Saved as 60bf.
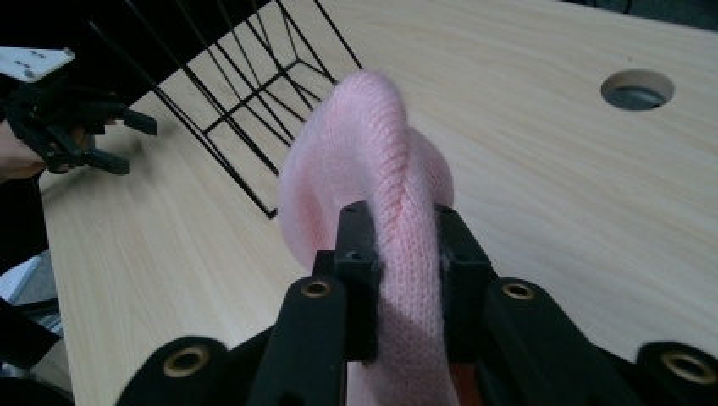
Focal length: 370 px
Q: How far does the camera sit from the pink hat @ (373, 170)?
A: 9.2 centimeters
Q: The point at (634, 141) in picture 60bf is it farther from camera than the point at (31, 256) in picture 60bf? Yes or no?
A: No
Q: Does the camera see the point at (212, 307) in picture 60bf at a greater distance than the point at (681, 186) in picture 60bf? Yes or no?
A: Yes
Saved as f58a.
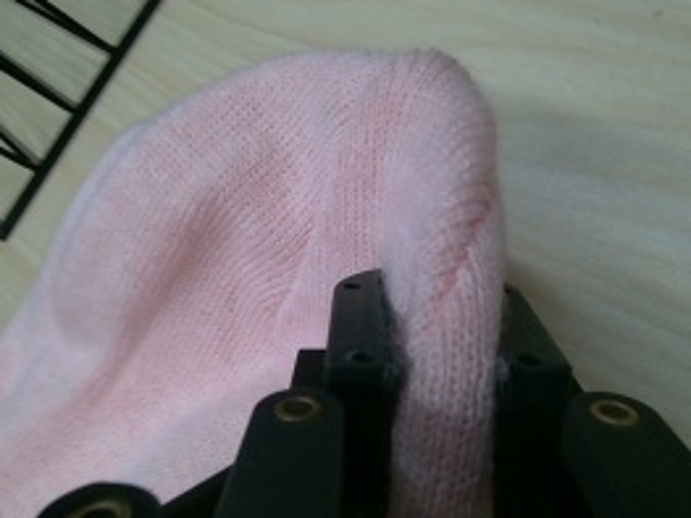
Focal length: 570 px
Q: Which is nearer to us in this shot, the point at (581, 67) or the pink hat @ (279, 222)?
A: The pink hat @ (279, 222)
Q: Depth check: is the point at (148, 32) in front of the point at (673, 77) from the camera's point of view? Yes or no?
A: No
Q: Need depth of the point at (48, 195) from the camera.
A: 25.1 centimeters
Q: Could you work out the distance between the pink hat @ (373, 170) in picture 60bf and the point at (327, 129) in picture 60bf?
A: 2.8 centimeters
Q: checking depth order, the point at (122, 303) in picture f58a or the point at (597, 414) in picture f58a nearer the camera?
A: The point at (597, 414) in picture f58a
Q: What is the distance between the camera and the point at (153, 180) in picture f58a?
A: 12.9 centimeters
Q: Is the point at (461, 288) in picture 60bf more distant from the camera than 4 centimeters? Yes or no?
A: Yes
